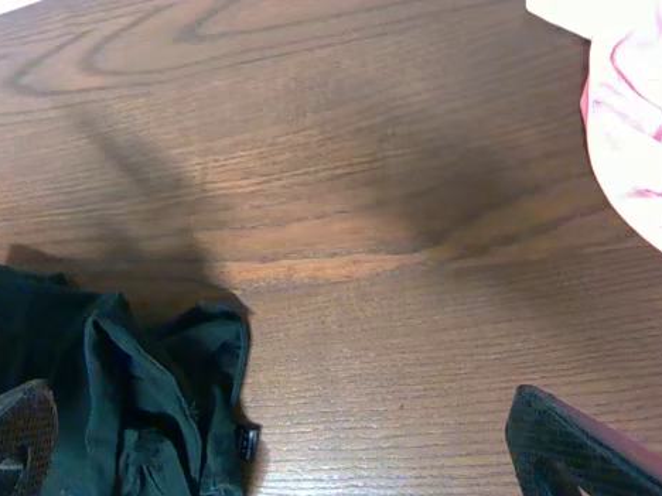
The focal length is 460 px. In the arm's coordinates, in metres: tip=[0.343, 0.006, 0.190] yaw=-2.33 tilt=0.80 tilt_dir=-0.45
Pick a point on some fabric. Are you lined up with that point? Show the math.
Fabric: at (658, 101)
Going straight down, the gripper lands at: (382, 413)
Gap right in the picture ≈ 0.174 m
Gap up in the picture ≈ 0.178 m
Picture right, in the arm's axes = (cos(yaw), sin(yaw)) = (cos(-2.33), sin(-2.33)) = (-0.688, -0.725)
Picture up, in the arm's axes = (-sin(yaw), cos(yaw)) = (0.725, -0.688)
Move = gap right × picture right + gap up × picture up = 0.174 × (-0.688, -0.725) + 0.178 × (0.725, -0.688) = (0.009, -0.249) m
Goal = tip + move = (0.343, 0.006) + (0.009, -0.249) = (0.352, -0.243) m
Distance to move = √(0.009² + (-0.249)²) = 0.249 m
Lined up (within 0.02 m)? 0.249 ≥ 0.02, so no
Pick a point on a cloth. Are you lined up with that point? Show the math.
Cloth: at (146, 382)
Going straight down, the gripper lands at: (382, 413)
Gap right in the picture ≈ -0.131 m
Gap up in the picture ≈ 0.016 m
Picture right, in the arm's axes = (cos(yaw), sin(yaw)) = (cos(-2.33), sin(-2.33)) = (-0.688, -0.725)
Picture up, in the arm's axes = (-sin(yaw), cos(yaw)) = (0.725, -0.688)
Move = gap right × picture right + gap up × picture up = -0.131 × (-0.688, -0.725) + 0.016 × (0.725, -0.688) = (0.102, 0.084) m
Goal = tip + move = (0.343, 0.006) + (0.102, 0.084) = (0.445, 0.090) m
Distance to move = √(0.102² + 0.084²) = 0.132 m
Lined up (within 0.02 m)? 0.132 ≥ 0.02, so no
